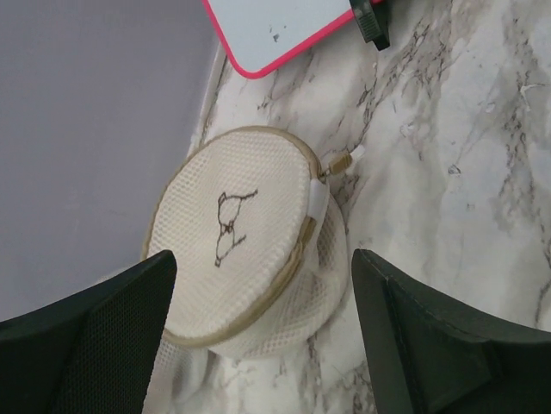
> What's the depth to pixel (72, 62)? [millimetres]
Pixel (72, 62) lies at roughly 369 mm from the camera.
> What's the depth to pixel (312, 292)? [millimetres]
Pixel (312, 292) lies at roughly 274 mm from the camera.
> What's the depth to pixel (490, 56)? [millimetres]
Pixel (490, 56) lies at roughly 221 mm from the camera.
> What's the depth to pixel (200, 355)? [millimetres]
Pixel (200, 355) lies at roughly 370 mm from the camera.
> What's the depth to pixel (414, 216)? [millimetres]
Pixel (414, 216) lies at roughly 247 mm from the camera.
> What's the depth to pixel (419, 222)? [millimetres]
Pixel (419, 222) lies at roughly 244 mm from the camera.
